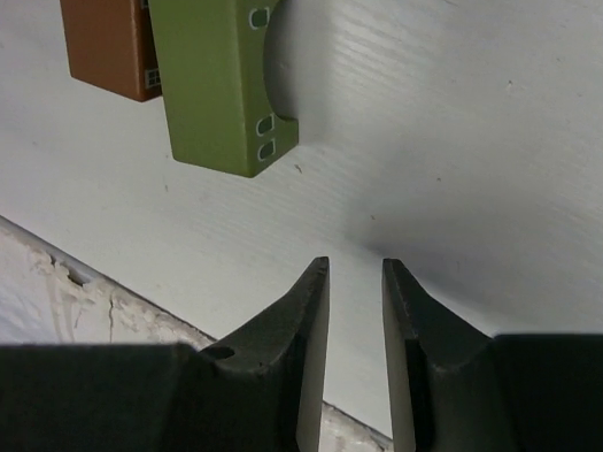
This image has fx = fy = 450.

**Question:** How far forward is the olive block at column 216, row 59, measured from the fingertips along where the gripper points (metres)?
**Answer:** about 0.026 m

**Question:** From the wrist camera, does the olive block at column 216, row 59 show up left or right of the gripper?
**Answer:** left

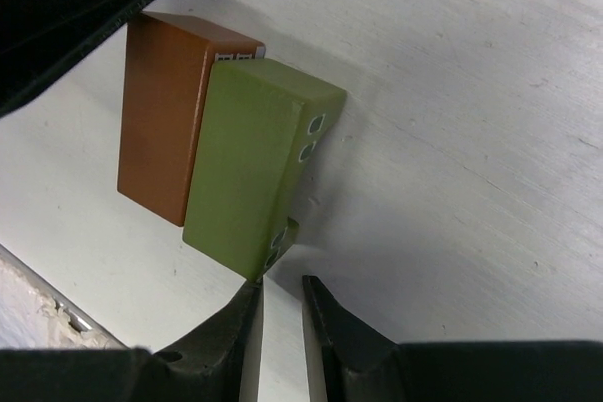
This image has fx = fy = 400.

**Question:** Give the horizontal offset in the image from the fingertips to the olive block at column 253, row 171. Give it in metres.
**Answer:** left: 0.009 m

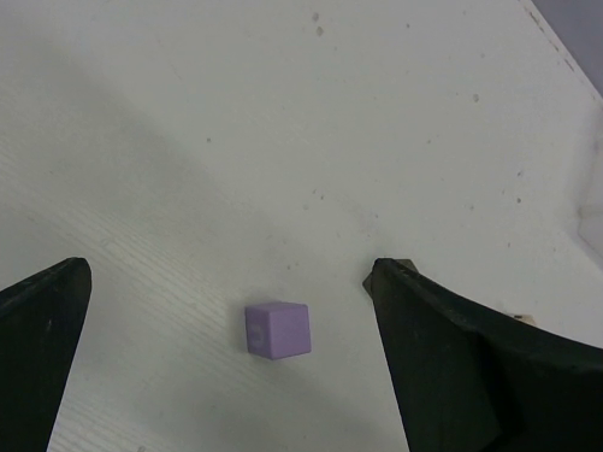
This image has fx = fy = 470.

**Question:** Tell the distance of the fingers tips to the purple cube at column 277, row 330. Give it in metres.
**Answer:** about 0.141 m

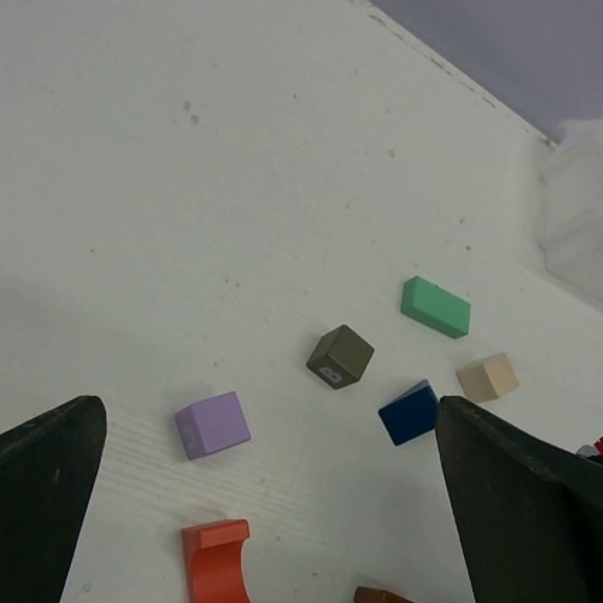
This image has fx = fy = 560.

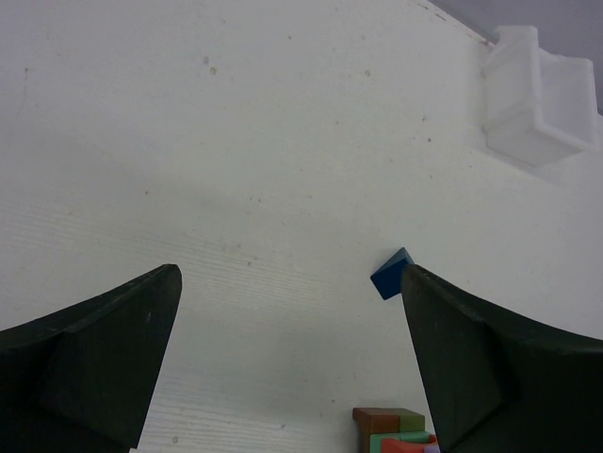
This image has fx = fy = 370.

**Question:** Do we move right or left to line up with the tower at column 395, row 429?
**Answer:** right

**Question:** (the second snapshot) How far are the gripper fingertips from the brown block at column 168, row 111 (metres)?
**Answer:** about 0.071 m

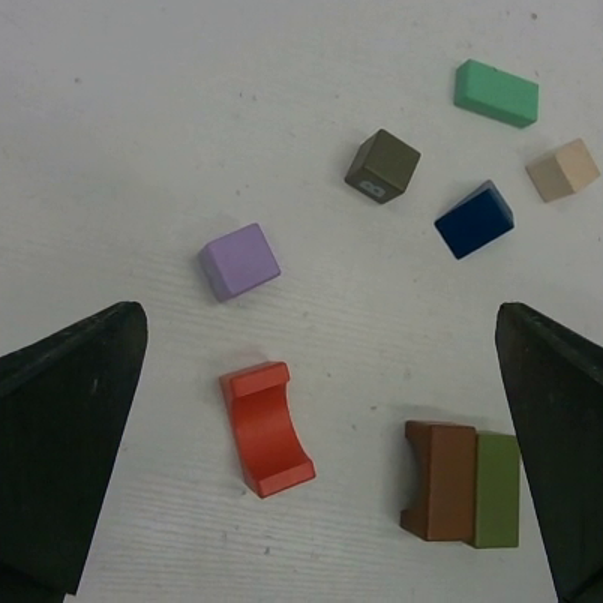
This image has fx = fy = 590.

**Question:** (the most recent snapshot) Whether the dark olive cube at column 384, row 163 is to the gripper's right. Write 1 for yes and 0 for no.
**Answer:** 1

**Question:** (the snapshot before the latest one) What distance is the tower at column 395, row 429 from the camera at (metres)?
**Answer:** about 0.314 m

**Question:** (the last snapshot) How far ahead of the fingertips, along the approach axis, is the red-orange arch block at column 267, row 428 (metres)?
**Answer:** about 0.050 m

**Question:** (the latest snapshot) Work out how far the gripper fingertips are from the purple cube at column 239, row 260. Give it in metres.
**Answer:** about 0.150 m

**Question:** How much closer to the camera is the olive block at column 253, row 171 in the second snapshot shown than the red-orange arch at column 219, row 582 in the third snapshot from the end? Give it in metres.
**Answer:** 0.191 m

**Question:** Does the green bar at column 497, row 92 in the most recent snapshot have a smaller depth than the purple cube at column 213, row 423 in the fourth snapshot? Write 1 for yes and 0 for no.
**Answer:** 0

